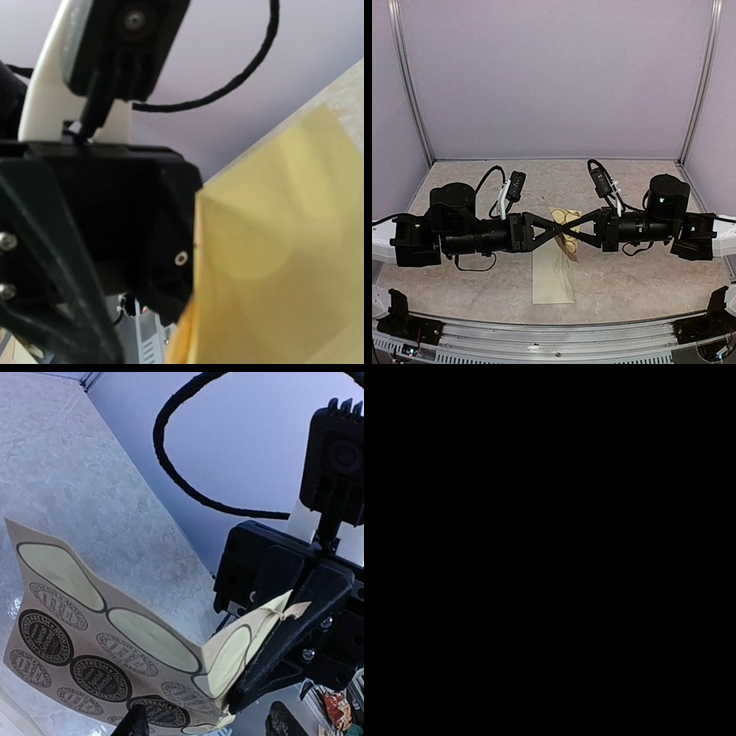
(1) Looking down the gripper's axis, how far ahead of the tips is the sticker sheet near <98, 651> (metres)?
Solution: 0.013
(2) am i left of the sticker sheet near <98, 651>
Yes or no?
Solution: no
(3) How far vertically does the sticker sheet near <98, 651> sit from the gripper's forward line, in the gripper's own frame (metres)? Use signs: + is up.
Solution: +0.016
